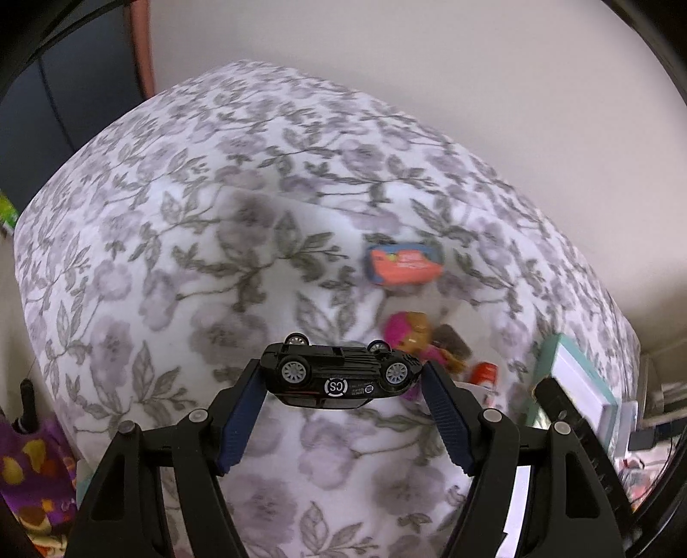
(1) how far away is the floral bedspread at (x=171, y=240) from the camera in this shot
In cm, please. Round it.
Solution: Roughly 23 centimetres
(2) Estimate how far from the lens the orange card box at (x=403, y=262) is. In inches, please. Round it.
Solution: Roughly 10 inches
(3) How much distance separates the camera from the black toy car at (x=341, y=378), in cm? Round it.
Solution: Roughly 10 centimetres
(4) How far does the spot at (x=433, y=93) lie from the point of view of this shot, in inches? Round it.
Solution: Roughly 14 inches
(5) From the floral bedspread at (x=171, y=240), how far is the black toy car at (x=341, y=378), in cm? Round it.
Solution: Roughly 24 centimetres
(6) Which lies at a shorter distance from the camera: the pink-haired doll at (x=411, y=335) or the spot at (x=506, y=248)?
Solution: The pink-haired doll at (x=411, y=335)
